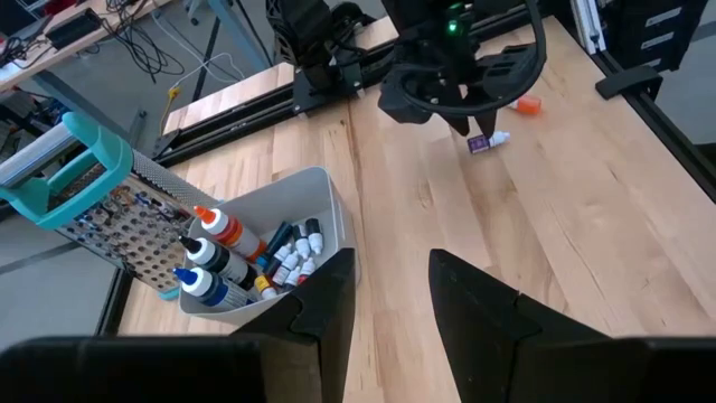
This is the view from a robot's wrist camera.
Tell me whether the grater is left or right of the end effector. left
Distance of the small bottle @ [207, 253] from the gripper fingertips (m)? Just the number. 0.344
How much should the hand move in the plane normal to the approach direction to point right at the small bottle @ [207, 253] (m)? 0.181 to the left and 0.132 down
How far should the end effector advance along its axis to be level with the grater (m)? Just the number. 0.278
